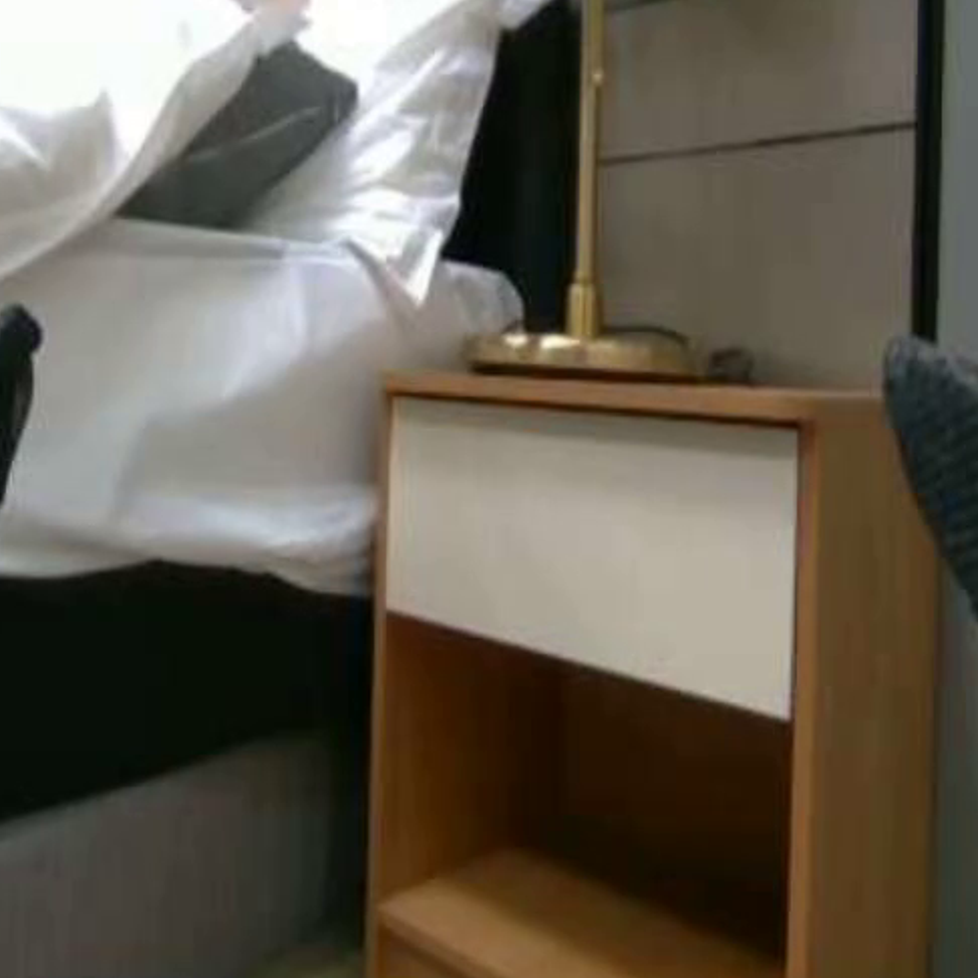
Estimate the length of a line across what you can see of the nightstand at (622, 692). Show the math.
True size ~ 47.1 cm
Edges: (375, 687), (932, 699)
Size in the image = sqrt((932 - 375)**2 + (699 - 687)**2) = 557 px
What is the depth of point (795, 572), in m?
0.63
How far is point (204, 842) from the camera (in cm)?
83.4
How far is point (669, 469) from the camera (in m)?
0.69
